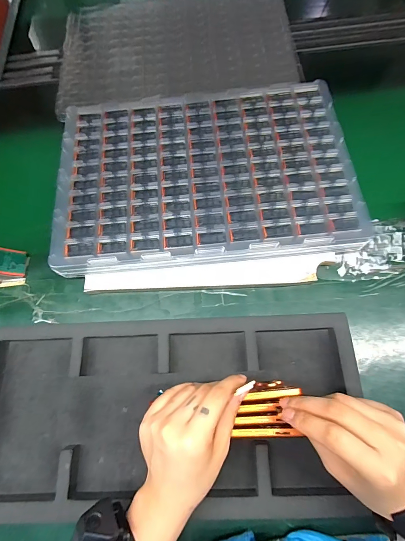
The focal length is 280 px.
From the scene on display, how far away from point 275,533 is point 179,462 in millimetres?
198

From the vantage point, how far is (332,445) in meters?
0.209

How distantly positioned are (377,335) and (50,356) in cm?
45.3

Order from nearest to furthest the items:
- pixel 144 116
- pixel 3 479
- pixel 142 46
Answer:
pixel 3 479
pixel 144 116
pixel 142 46

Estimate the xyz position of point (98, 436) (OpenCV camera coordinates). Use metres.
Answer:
(-0.133, 0.211, 0.355)

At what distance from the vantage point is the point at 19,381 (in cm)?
37.9

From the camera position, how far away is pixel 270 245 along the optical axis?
0.385 meters

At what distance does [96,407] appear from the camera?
36.4cm

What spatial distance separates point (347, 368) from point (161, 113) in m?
0.478

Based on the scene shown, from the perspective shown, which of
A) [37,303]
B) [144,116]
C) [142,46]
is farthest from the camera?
[142,46]

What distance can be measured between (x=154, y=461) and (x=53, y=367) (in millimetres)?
206

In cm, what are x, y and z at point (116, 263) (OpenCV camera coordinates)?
(-11.9, -1.0, 38.4)

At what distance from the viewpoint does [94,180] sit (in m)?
0.434

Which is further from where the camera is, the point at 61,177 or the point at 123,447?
the point at 61,177

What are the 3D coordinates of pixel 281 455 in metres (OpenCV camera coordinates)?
(0.098, 0.227, 0.343)

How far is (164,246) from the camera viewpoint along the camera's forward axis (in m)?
0.389

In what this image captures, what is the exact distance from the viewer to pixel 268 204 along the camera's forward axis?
406 mm

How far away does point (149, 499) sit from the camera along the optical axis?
0.835ft

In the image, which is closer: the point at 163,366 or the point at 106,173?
the point at 163,366

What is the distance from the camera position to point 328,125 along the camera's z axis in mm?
454

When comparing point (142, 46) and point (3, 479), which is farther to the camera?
point (142, 46)

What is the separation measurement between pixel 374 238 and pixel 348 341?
0.179m

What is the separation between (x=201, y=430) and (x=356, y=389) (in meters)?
0.214
